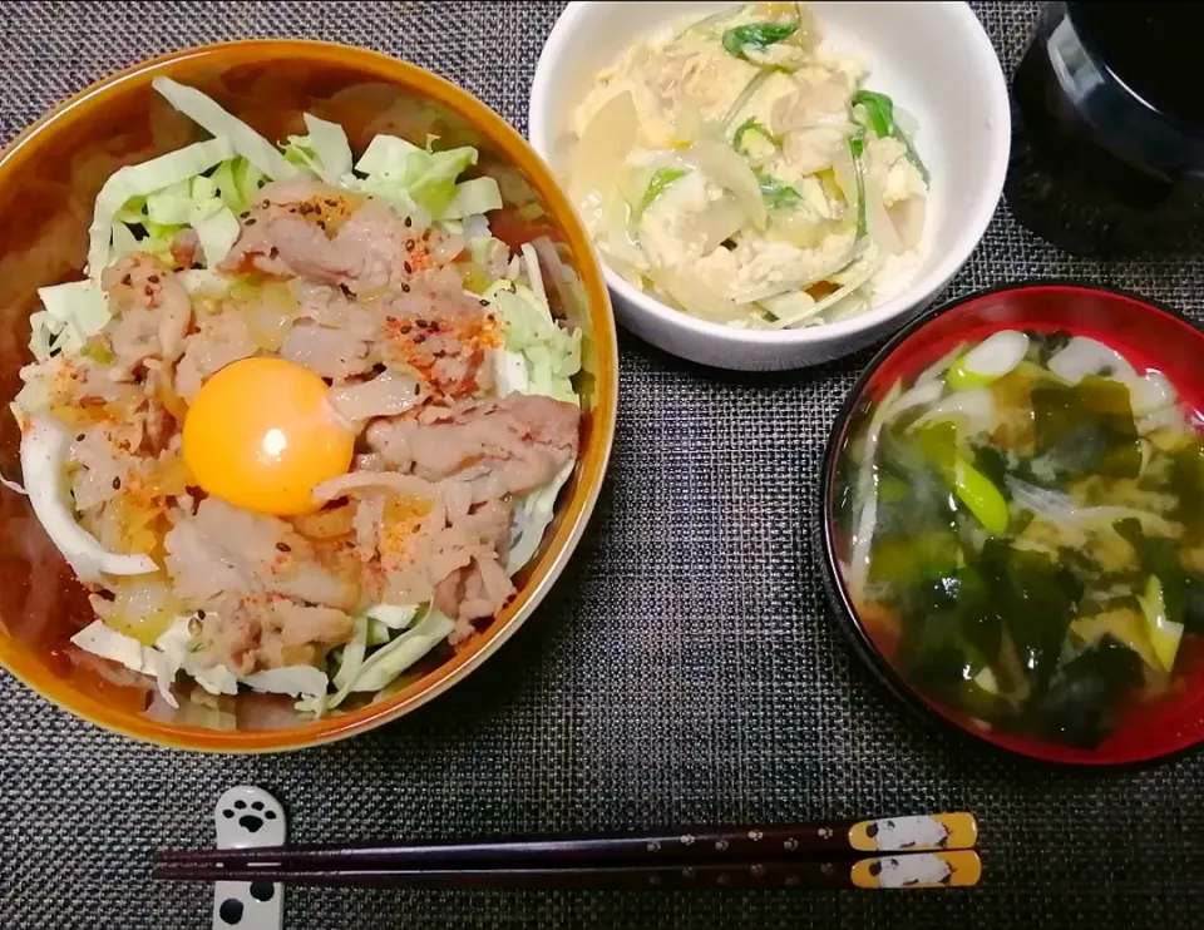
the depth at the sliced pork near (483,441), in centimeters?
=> Close to 39.3 centimeters.
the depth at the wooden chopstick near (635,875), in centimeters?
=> Close to 40.1 centimeters.
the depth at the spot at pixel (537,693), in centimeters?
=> Close to 43.8 centimeters.
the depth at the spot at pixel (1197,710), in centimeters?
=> Close to 39.6 centimeters.
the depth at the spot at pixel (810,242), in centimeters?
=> Close to 43.6 centimeters.
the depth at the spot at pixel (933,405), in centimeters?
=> Close to 42.3 centimeters.
